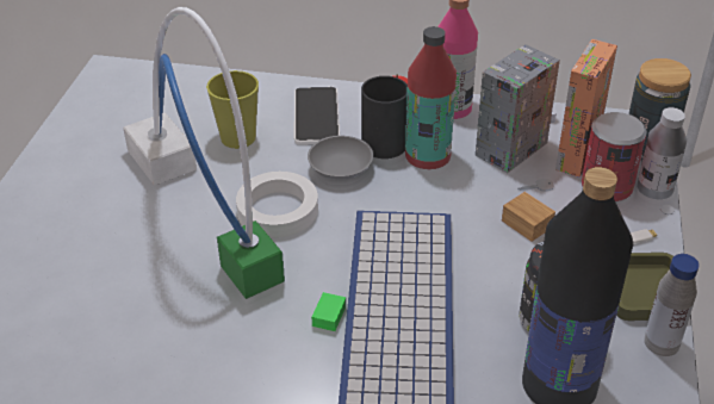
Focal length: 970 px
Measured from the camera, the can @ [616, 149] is 4.2 feet away.
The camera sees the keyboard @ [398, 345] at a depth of 3.8 feet.
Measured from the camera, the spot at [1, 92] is 9.2 feet away.
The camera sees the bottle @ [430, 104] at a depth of 4.4 feet.
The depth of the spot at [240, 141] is 3.8 feet.
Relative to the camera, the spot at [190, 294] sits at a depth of 4.0 feet.
